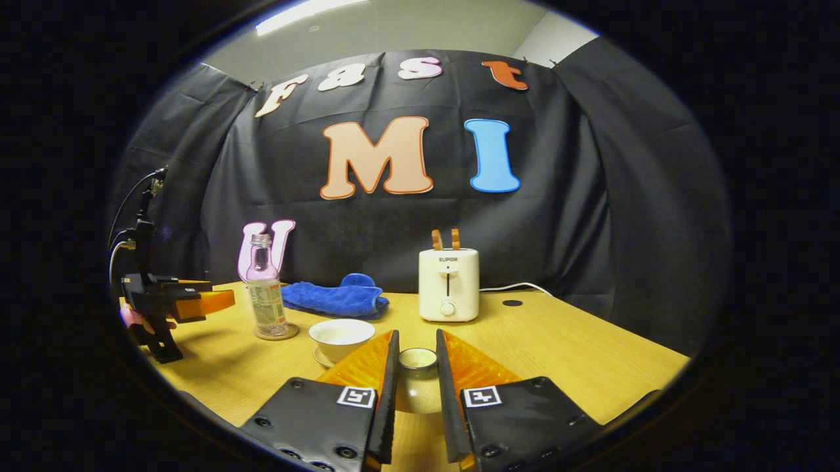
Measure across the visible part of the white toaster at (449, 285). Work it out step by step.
Physical size ~ 12.4 cm
Edge pixels: (419, 285), (478, 285)
Apparent size = 478 - 419 = 59 px
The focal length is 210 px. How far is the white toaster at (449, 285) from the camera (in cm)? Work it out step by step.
Distance = focal length * physical size / apparent size = 210 * 12.4 / 59 = 44.1 cm
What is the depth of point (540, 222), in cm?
59.5
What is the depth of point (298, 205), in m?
0.691
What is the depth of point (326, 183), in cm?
62.9
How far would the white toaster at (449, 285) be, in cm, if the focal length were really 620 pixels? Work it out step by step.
Distance = focal length * physical size / apparent size = 620 * 12.4 / 59 = 130.3 cm
